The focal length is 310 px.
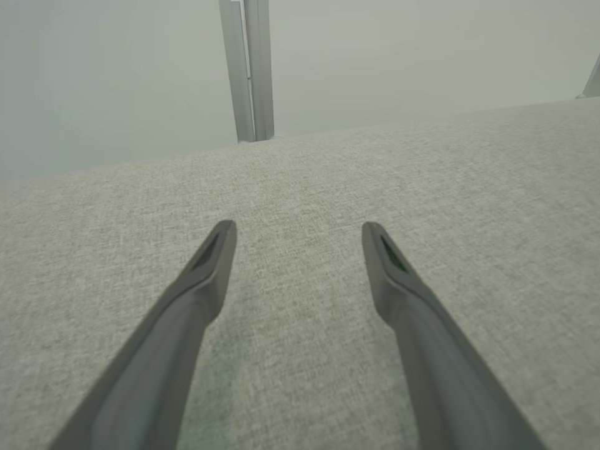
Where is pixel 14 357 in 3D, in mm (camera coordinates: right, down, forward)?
(-96, 45, 96)

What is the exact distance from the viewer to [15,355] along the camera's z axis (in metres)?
0.096

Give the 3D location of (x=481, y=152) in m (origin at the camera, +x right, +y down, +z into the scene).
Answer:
(0.129, -0.052, 0.217)

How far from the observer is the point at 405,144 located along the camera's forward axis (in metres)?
0.236

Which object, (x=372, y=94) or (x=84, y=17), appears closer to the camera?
(x=84, y=17)

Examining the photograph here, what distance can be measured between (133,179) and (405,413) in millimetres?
202

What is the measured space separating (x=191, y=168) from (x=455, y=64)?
26.51 inches

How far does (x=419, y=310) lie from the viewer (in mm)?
71

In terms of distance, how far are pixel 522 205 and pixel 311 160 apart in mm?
126

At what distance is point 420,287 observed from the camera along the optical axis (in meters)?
0.077

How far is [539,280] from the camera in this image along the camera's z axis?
0.121 metres

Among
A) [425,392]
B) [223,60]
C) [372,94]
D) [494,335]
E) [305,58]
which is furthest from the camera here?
[372,94]

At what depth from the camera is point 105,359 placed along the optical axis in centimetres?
9.6

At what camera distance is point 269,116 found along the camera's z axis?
0.569m

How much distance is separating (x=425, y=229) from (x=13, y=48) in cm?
55.7

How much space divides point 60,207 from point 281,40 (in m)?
0.459

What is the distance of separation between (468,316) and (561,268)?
5.3cm

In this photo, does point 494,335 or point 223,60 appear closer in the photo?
point 494,335

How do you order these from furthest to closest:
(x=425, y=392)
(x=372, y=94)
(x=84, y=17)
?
(x=372, y=94) → (x=84, y=17) → (x=425, y=392)

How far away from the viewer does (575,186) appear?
0.176 meters

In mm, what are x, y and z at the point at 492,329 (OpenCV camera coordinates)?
(65, 35, 105)

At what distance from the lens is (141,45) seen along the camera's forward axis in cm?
43.0

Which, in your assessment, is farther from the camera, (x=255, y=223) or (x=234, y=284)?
(x=255, y=223)
